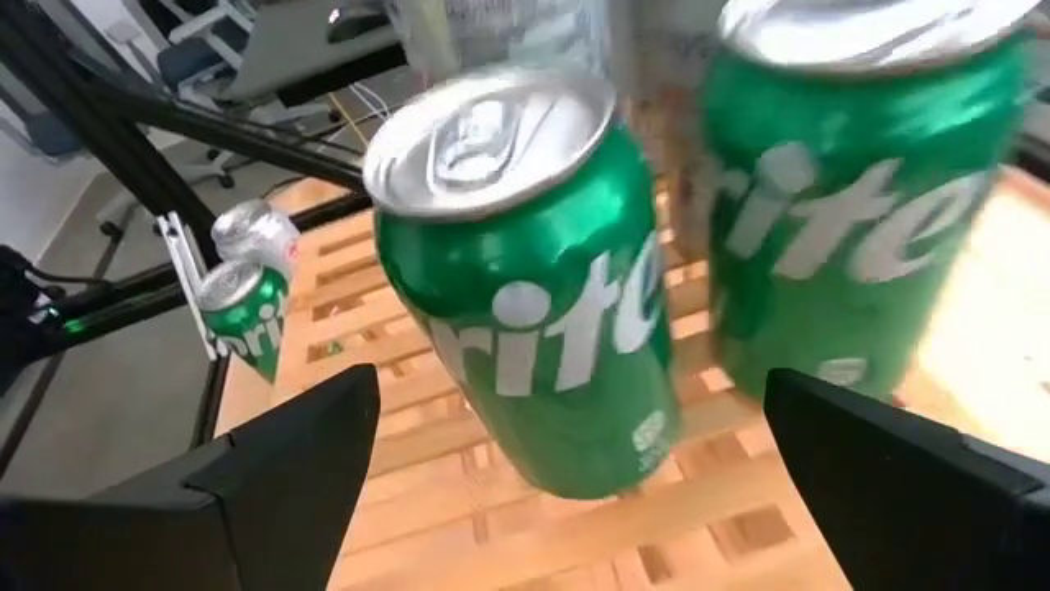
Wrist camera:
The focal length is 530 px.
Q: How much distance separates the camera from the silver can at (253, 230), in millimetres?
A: 445 mm.
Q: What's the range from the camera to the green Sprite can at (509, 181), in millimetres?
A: 98 mm.
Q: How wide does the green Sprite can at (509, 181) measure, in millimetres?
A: 57 mm.
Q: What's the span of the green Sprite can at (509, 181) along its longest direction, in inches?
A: 5.0 in.
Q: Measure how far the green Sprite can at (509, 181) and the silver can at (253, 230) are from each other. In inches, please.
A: 16.5 in.
